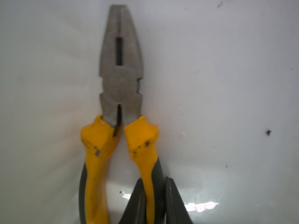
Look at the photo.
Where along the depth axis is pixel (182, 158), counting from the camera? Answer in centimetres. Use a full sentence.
From the lens, pixel (182, 158) is about 9.1 centimetres away.
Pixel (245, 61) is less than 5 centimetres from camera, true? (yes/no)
no
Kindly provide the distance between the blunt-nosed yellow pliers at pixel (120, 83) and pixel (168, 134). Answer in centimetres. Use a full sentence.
Taking depth into account, the blunt-nosed yellow pliers at pixel (120, 83) and pixel (168, 134) are 4.6 centimetres apart.
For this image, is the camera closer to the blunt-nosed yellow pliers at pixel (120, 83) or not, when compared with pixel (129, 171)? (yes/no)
yes
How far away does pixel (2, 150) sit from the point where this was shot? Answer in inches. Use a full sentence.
Relative to the camera, pixel (2, 150) sits at a depth of 4.0 inches.
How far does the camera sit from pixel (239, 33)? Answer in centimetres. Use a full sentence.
The z-distance from the camera to pixel (239, 33) is 7.6 centimetres.
